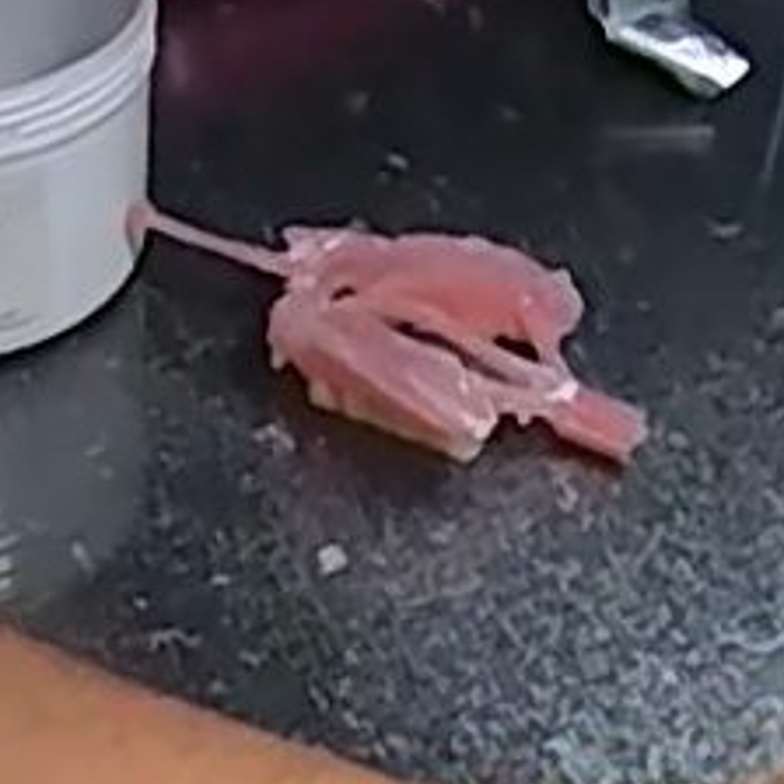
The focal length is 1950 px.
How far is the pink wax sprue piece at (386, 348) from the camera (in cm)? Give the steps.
Edge pixels: (130, 210), (645, 436)
Real size ≈ 10.3 cm
Size in pixels = √((645 − 130)² + (436 − 210)²) = 562 px
Depth = focal length × real size / size in pixels = 1950 × 10.3 / 562 = 35.7 cm
